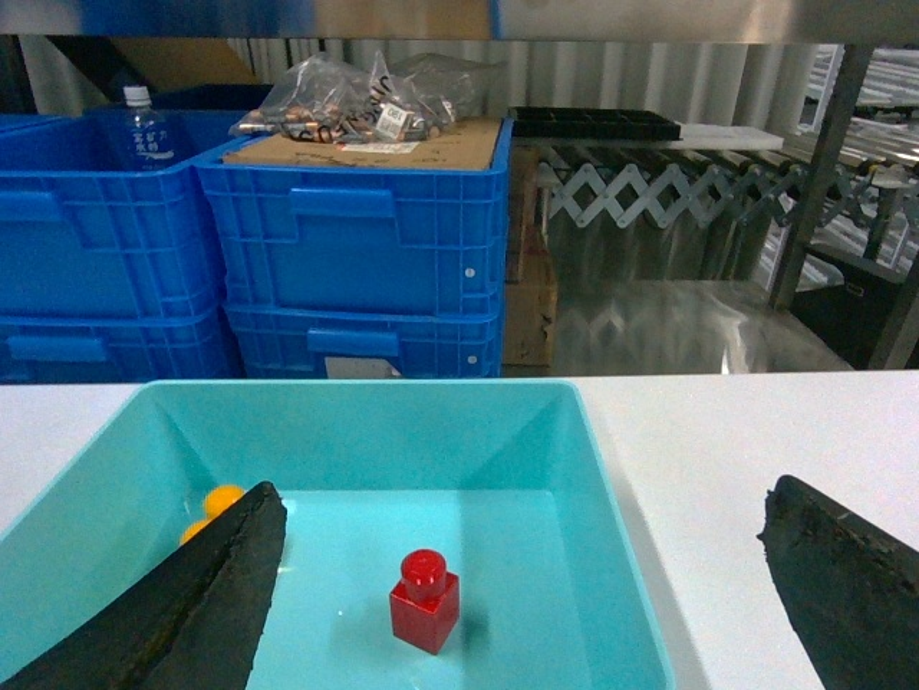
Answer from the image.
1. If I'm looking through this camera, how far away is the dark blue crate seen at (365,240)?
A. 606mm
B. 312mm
A
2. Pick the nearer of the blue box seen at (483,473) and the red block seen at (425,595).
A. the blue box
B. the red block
B
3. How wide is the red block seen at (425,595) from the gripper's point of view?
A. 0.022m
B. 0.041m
B
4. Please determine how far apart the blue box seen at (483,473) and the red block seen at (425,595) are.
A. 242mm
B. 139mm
B
